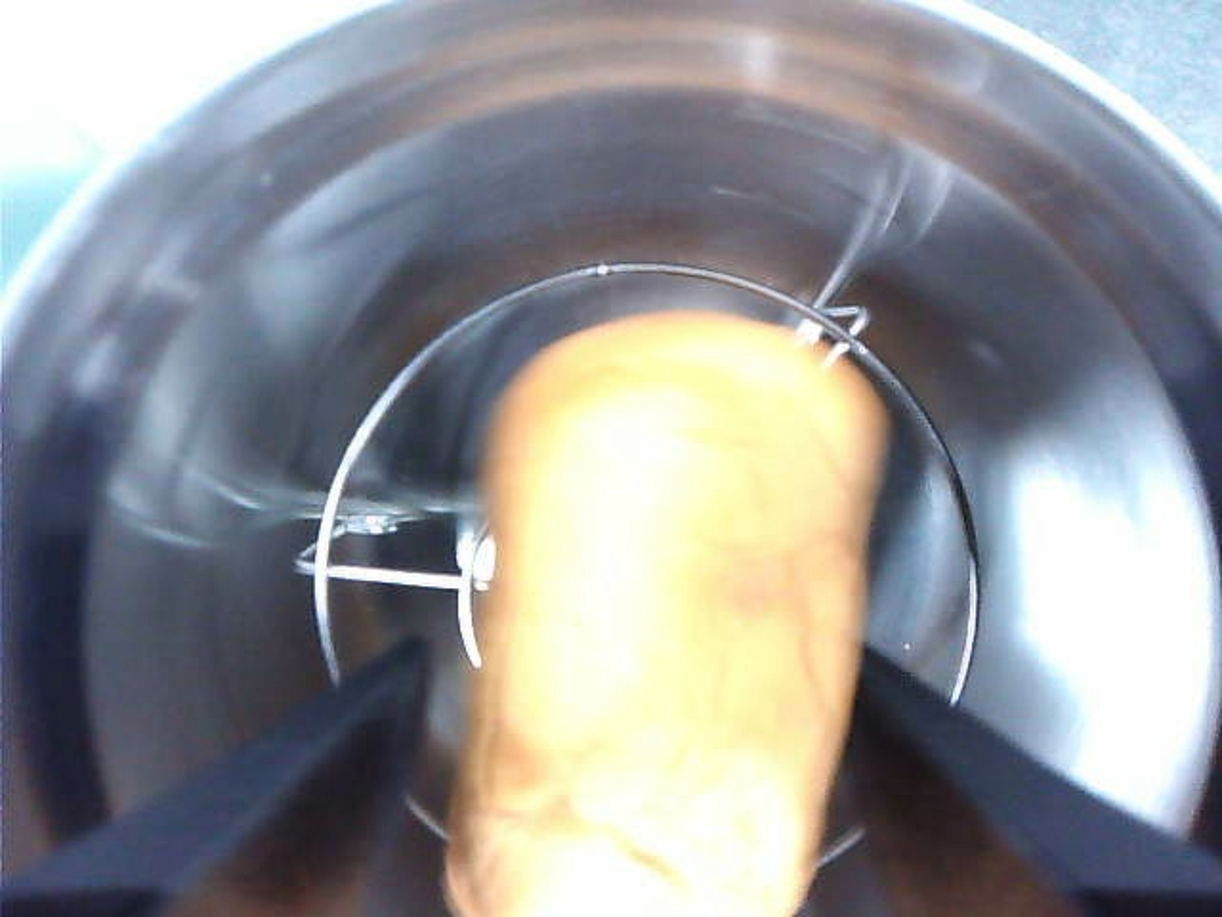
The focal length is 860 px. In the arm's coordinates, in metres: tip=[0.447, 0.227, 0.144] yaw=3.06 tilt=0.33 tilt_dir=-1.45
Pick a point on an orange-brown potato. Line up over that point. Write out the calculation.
Orange-brown potato: pixel (669, 612)
Where the gripper would land: (633, 662)
Gap right in the image ≈ 0.006 m
Gap up in the image ≈ 0.016 m
Image right, in the arm's axes = (cos(yaw), sin(yaw)) = (cos(3.06), sin(3.06)) = (-0.997, 0.082)
Image up, in the arm's axes = (-sin(yaw), cos(yaw)) = (-0.082, -0.997)
Move = gap right × image right + gap up × image up = 0.006 × (-0.997, 0.082) + 0.016 × (-0.082, -0.997) = (-0.007, -0.015) m
Goal = tip + move = (0.447, 0.227) + (-0.007, -0.015) = (0.440, 0.212) m
Distance to move = √((-0.007)² + (-0.015)²) = 0.017 m
Lined up already (within 0.02 m)? 0.017 < 0.02, so yes
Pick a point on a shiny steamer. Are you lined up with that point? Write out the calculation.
Shiny steamer: pixel (1070, 383)
Where the gripper would land: (633, 662)
Gap right in the image ≈ 0.065 m
Gap up in the image ≈ 0.041 m
Image right, in the arm's axes = (cos(yaw), sin(yaw)) = (cos(3.06), sin(3.06)) = (-0.997, 0.082)
Image up, in the arm's axes = (-sin(yaw), cos(yaw)) = (-0.082, -0.997)
Move = gap right × image right + gap up × image up = 0.065 × (-0.997, 0.082) + 0.041 × (-0.082, -0.997) = (-0.068, -0.036) m
Goal = tip + move = (0.447, 0.227) + (-0.068, -0.036) = (0.379, 0.191) m
Distance to move = √((-0.068)² + (-0.036)²) = 0.077 m
Lined up (within 0.02 m)? 0.077 ≥ 0.02, so no
